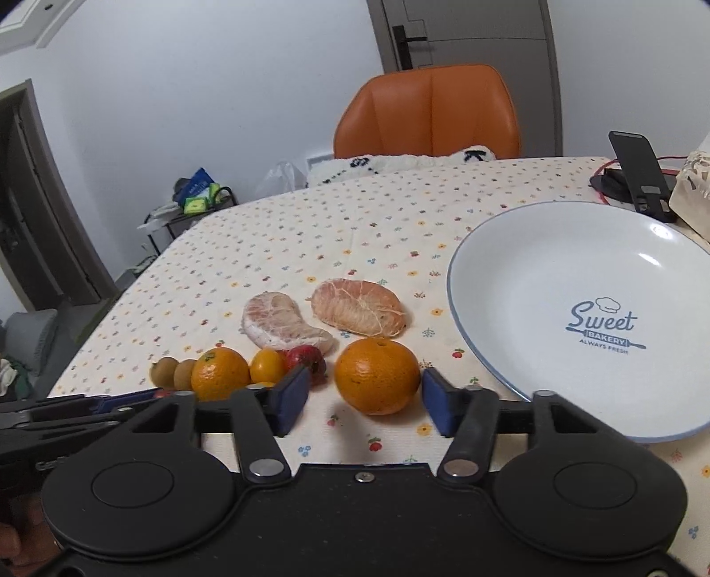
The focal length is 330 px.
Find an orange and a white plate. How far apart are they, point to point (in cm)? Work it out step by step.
Orange: pixel (378, 375), depth ≈ 14.9 cm
White plate: pixel (541, 271), depth ≈ 21.2 cm
Difference in the image plane ≈ 13.1 cm
Depth difference = 21.2 - 14.9 = 6.3 cm
Total distance = √(difference in the image plane² + depth difference²) = √(13.1² + 6.3²) = 14.5 cm
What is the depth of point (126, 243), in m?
2.104
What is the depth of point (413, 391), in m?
0.153
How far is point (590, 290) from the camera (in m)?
0.190
